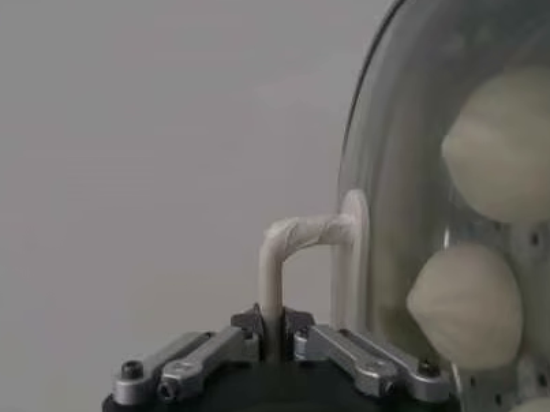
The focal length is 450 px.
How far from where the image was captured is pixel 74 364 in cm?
46.7

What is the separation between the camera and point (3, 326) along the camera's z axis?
457 mm

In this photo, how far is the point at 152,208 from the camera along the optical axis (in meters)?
0.46

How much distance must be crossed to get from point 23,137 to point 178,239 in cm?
19.0

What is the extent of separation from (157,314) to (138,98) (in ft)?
0.74

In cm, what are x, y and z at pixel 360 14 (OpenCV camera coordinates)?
(9.1, -20.4, 48.9)

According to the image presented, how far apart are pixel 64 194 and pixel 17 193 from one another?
0.163 feet

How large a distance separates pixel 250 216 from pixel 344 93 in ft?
0.54

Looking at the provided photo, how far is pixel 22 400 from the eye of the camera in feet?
1.52

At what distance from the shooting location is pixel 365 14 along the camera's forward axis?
0.49 metres

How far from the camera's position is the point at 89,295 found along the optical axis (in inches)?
18.20

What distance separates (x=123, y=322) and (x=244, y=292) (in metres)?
0.13

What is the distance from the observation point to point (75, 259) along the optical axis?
1.504ft

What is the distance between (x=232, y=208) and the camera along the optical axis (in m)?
0.47

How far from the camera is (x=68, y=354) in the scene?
0.47 metres

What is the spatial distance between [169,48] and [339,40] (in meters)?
0.18

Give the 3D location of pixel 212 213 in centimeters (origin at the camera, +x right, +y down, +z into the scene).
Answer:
(-6.7, 0.8, 47.2)

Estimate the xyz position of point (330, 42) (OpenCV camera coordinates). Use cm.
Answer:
(5.8, -17.3, 48.5)
